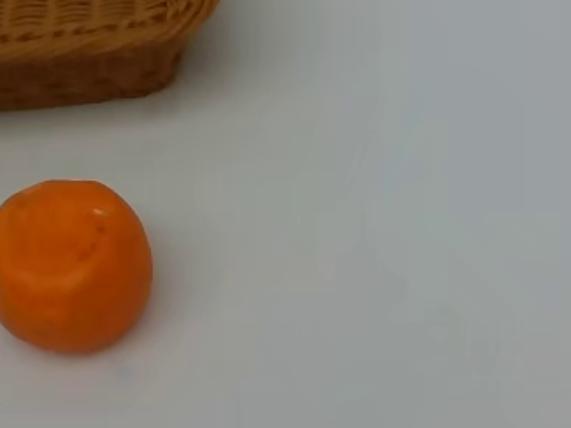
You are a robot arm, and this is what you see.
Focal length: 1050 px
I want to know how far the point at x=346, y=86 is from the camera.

Estimated at 550 mm.

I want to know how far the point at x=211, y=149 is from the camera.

Estimated at 527 mm.

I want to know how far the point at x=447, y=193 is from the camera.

Estimated at 498 mm.

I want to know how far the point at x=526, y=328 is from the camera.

Estimated at 447 mm.

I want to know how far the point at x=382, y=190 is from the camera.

Estimated at 502 mm.

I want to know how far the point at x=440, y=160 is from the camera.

Estimated at 512 mm.

